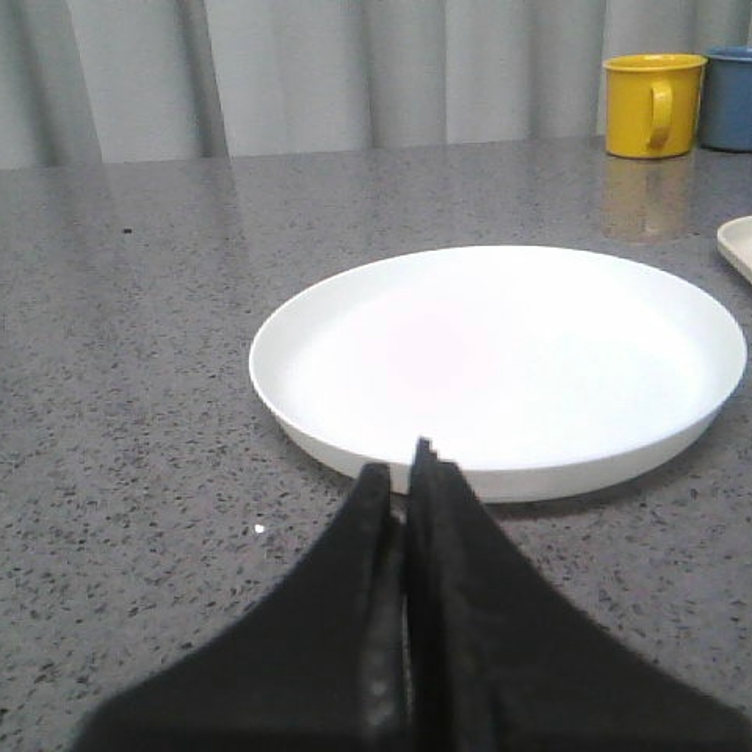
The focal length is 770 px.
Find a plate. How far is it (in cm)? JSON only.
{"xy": [498, 357], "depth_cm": 31.7}
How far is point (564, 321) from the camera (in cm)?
34.2
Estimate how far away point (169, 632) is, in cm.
19.6
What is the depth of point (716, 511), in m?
0.224
